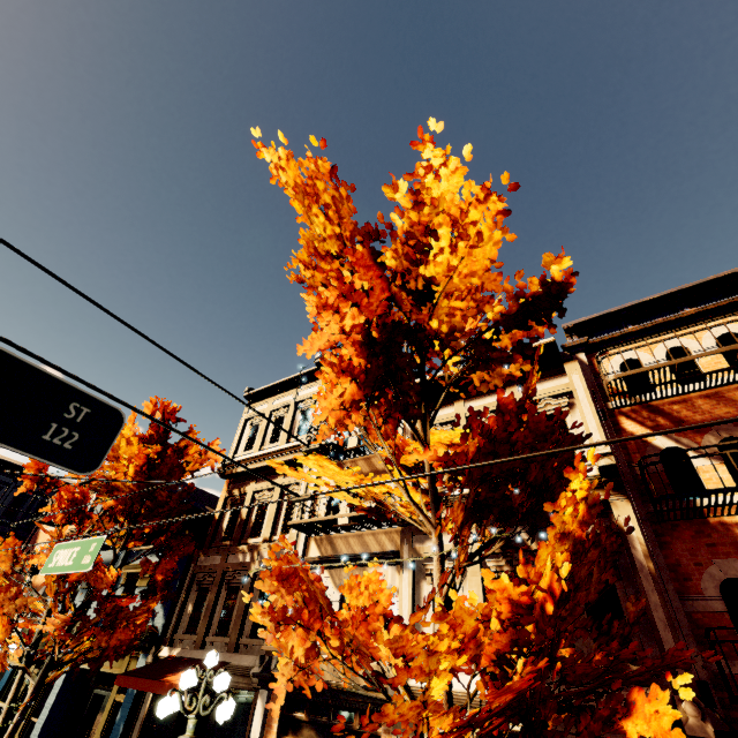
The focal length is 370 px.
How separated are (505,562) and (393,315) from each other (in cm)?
615

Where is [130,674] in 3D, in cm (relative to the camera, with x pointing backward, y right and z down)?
(-1054, -680, 871)

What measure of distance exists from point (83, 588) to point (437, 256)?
2221cm

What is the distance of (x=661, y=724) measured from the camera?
2924mm

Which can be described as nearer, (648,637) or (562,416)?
(562,416)

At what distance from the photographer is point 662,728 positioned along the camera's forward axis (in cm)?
290

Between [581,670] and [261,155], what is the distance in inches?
305

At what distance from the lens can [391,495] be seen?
1123cm

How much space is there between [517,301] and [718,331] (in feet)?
22.3

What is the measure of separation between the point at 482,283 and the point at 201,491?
21.0 metres

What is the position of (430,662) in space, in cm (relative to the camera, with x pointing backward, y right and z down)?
(-353, 59, 281)

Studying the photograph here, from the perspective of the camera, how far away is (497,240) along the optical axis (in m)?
5.26

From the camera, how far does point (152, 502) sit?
40.0 ft

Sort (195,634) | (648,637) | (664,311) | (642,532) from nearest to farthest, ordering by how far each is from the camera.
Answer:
1. (648,637)
2. (642,532)
3. (664,311)
4. (195,634)

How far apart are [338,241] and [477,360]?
2.96 metres

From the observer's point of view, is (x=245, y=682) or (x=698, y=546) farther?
(x=245, y=682)

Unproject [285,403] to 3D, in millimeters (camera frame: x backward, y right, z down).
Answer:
(-16922, -3834, 1560)

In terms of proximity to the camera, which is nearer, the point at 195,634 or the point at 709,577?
the point at 709,577

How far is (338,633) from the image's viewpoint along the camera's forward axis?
15.7 ft

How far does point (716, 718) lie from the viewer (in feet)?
18.2

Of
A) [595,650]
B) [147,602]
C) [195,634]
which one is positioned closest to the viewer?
[595,650]

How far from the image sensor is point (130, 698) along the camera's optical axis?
1162 cm

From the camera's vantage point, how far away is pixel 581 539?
396cm
